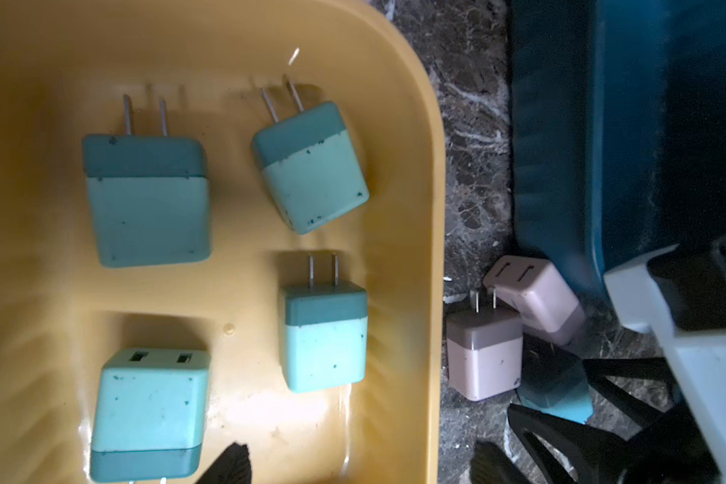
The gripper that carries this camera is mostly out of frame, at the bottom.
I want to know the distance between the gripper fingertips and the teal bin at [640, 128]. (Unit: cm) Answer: 30.8
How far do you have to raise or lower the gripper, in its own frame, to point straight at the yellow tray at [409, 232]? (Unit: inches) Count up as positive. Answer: 1.3
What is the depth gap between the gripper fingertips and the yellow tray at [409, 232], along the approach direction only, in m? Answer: 0.077
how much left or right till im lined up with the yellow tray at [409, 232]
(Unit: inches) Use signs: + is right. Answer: 0.9
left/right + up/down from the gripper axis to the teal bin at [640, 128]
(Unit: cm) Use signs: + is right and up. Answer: (21.5, 6.0)
